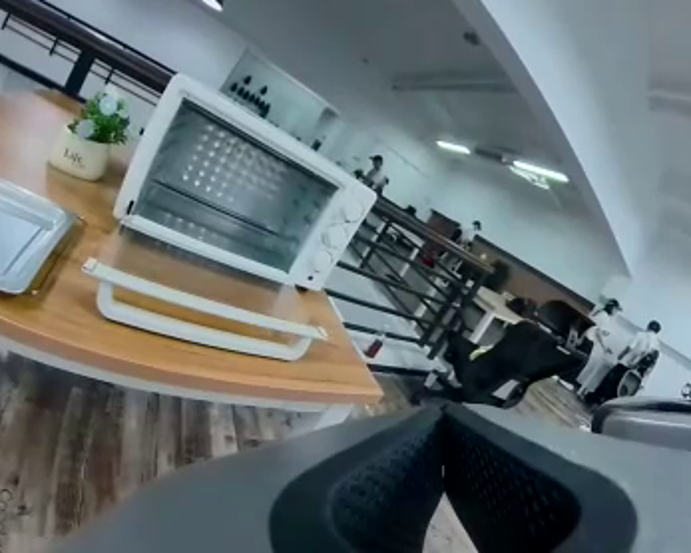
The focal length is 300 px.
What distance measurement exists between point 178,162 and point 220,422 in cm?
99.4

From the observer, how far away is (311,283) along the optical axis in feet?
2.240

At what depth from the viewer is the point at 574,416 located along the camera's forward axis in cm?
268.0

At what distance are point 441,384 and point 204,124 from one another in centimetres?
203.0

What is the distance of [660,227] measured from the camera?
123.21 inches

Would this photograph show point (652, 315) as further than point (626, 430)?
Yes

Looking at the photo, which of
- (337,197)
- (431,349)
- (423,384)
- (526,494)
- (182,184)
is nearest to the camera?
(526,494)

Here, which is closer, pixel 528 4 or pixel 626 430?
pixel 626 430

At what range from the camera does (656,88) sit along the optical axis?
61.33 inches

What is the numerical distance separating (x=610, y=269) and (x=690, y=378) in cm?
215.8

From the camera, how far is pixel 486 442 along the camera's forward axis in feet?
0.244

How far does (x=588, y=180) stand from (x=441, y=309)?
1.872 metres

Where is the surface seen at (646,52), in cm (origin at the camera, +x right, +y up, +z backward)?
(255.1, 208.5, -136.8)

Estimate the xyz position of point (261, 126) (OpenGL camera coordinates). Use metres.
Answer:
(-0.150, 0.245, -0.484)

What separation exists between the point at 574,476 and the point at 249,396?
17.41 inches

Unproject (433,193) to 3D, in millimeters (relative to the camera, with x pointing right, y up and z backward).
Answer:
(1674, 1646, -5616)

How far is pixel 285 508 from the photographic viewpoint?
0.056 metres

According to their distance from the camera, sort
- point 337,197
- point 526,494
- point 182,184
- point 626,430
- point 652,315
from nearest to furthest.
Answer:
point 526,494 < point 626,430 < point 337,197 < point 182,184 < point 652,315

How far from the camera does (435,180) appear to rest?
5563mm

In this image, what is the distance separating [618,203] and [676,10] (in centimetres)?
212.5

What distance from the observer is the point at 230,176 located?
0.742 metres

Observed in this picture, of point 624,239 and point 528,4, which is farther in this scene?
point 624,239

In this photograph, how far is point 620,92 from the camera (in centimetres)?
163.2
